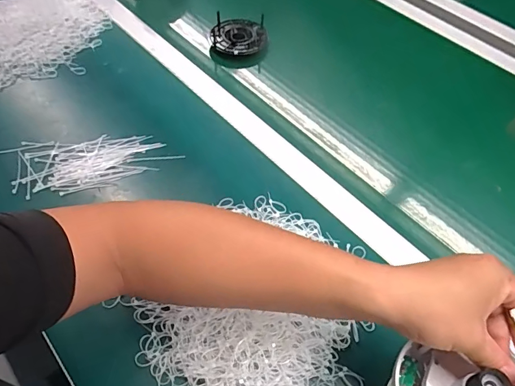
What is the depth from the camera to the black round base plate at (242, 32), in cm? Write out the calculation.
Edges: (209, 35), (267, 35)
True size parallel to the image plane ≈ 10.3 cm
Size in the image = 267 - 209 = 58 px
Focal length ≈ 410 px
Distance from the camera = focal length * true size / size in the image = 410 * 10.3 / 58 = 72.8 cm
